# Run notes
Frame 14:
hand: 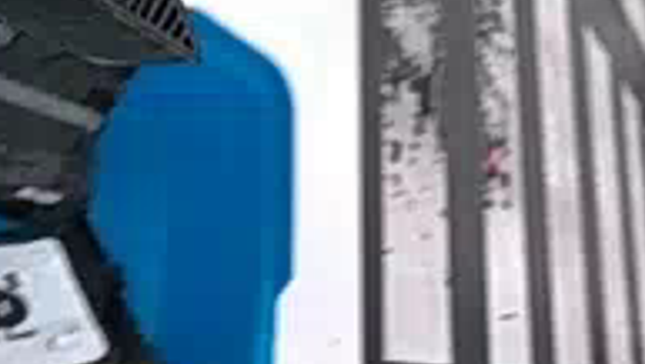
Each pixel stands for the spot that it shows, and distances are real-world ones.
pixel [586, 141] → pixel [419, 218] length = 213 cm.
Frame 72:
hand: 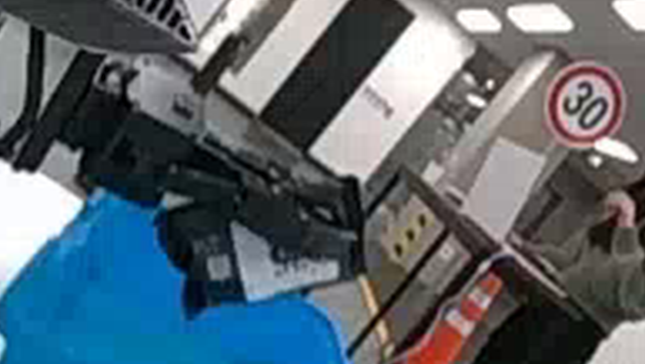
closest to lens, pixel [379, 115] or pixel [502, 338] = Pixel [502, 338].
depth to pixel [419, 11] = 628 cm.
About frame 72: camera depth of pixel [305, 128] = 628 cm.
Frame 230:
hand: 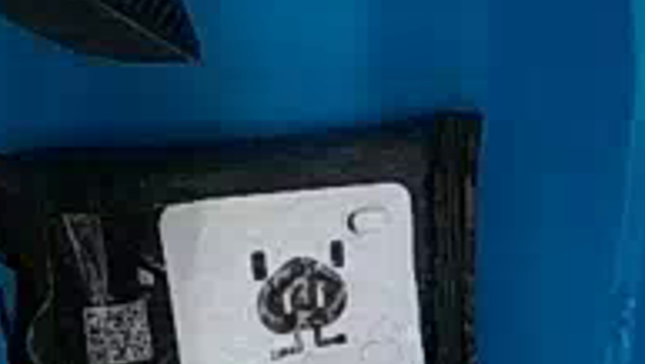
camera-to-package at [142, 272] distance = 18 cm.
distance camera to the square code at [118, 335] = 17 cm.
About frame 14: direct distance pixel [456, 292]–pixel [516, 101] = 114 cm.
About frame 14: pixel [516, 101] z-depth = 317 cm.
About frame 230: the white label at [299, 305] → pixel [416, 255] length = 4 cm.
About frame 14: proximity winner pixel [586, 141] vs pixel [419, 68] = Pixel [419, 68].
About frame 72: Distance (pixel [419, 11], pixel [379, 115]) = 95 cm.
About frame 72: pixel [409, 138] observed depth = 624 cm.
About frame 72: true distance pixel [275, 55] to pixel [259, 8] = 40 cm.
